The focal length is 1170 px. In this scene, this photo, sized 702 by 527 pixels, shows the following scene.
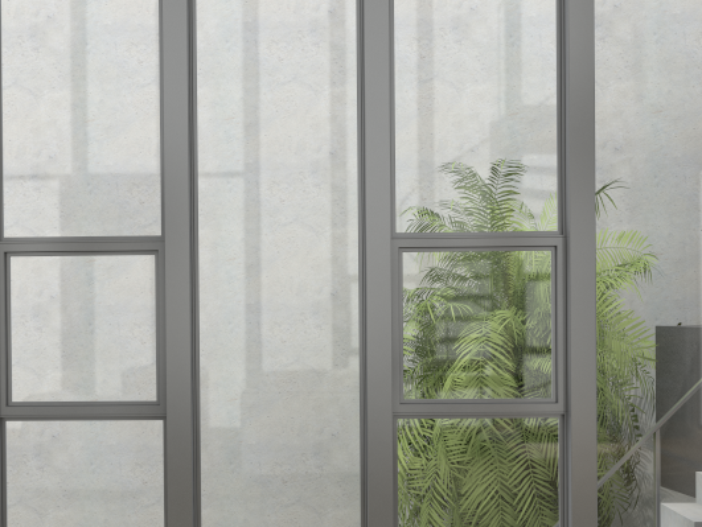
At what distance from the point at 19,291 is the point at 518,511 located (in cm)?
253

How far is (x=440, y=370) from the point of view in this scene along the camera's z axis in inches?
214

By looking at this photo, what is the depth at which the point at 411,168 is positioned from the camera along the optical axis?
5.47 meters

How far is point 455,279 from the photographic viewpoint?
17.9 feet

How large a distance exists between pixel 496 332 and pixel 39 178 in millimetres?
2238

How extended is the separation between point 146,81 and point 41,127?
534 millimetres

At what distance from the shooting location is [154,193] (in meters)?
5.42

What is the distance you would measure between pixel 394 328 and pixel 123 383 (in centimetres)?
128

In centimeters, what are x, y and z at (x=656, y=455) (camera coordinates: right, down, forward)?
(140, 88, 545)

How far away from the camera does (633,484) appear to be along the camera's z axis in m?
5.45

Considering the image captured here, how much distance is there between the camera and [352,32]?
5480mm

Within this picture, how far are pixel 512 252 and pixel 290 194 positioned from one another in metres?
1.06

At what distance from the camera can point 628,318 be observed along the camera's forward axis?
216 inches

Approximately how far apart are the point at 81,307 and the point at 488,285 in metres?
1.89

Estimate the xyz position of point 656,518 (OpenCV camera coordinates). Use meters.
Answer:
(1.40, 1.17, 5.44)

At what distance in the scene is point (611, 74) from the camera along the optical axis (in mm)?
5512

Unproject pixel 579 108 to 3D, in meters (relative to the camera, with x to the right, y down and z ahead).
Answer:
(1.02, -0.69, 5.39)

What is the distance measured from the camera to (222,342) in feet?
17.7
